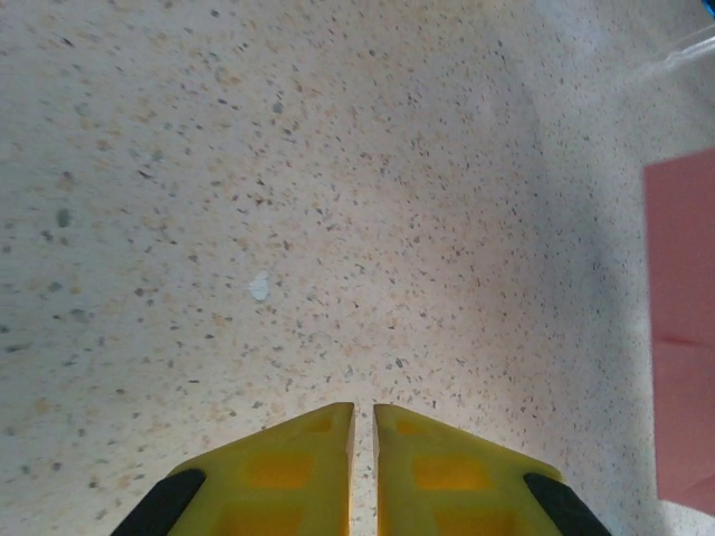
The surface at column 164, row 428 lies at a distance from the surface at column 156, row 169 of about 8 cm.
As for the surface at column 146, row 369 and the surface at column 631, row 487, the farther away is the surface at column 631, row 487.
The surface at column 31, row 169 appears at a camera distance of 12 cm.
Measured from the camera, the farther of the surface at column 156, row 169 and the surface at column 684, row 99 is the surface at column 684, row 99.
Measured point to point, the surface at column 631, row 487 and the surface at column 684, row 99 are 41 cm apart.
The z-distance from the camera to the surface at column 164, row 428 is 13 cm.
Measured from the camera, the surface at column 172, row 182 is 14 cm away.
